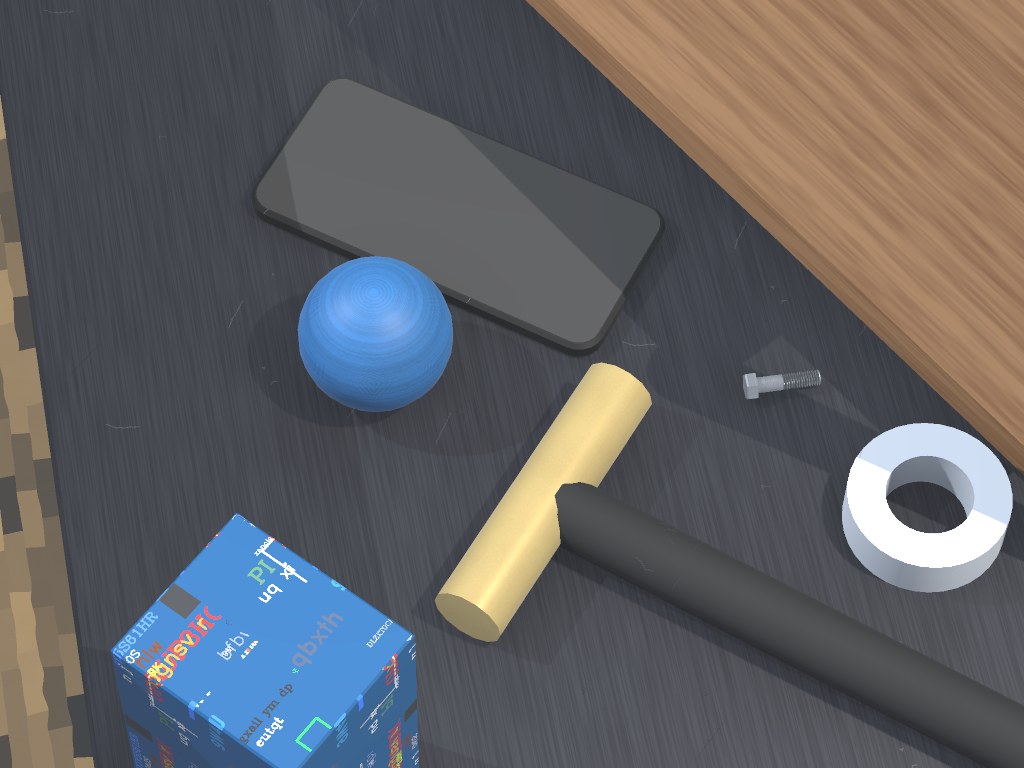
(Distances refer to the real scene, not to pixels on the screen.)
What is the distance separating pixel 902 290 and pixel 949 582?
11.8 cm

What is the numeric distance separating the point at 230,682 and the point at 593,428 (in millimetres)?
215

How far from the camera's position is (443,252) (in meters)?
1.230

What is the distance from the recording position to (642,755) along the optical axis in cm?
113.3

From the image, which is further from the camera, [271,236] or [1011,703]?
[271,236]

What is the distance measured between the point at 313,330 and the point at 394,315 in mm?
31

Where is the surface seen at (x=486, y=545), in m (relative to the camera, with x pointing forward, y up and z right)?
(1.146, -0.057, -0.009)

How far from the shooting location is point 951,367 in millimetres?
1196

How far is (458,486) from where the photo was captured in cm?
118.7

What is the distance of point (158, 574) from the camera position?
116.7cm

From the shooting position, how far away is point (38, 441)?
2021 mm

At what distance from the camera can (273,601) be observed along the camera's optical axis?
102.2 cm

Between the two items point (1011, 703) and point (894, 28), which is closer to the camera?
point (1011, 703)

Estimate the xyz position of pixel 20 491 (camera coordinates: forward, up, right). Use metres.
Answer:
(2.002, -0.066, -0.303)

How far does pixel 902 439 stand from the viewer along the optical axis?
3.864ft

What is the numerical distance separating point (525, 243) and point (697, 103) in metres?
0.090
